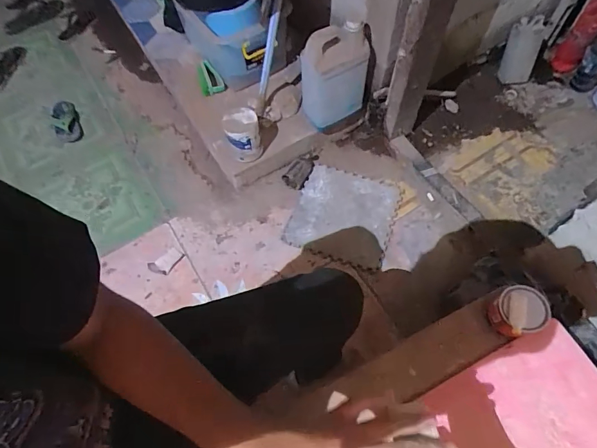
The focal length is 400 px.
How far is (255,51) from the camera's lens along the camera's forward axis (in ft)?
3.96

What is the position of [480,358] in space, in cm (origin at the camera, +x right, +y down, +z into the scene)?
(29.8, 21.9, 65.5)

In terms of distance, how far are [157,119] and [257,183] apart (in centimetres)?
47.5

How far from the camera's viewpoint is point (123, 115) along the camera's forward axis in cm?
144.3

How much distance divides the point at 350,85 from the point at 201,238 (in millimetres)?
626

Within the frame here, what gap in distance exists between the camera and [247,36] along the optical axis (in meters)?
1.16

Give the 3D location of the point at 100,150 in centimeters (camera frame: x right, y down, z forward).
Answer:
(-67.2, -24.9, 136.0)

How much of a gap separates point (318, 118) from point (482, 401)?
0.89m

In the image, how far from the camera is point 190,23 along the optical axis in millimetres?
1321

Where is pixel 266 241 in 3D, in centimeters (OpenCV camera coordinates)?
(-9.6, 5.1, 121.0)

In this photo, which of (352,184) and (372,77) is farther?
(352,184)

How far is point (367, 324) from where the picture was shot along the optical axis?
3.764 ft

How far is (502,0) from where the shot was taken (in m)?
1.21

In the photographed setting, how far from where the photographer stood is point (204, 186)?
1.30m

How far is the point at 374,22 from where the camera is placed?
43.92 inches

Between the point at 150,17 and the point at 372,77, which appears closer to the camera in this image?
the point at 372,77

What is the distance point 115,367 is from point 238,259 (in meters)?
0.79

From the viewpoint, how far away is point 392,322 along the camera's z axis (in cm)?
115.2

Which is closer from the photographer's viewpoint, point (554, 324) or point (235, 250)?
point (554, 324)

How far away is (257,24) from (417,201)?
69.8 centimetres

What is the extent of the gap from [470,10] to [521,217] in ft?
2.01

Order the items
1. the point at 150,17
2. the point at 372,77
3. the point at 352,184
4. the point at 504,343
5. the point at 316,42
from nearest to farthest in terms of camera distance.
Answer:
the point at 504,343 < the point at 316,42 < the point at 372,77 < the point at 352,184 < the point at 150,17

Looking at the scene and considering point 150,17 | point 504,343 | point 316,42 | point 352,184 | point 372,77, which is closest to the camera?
point 504,343
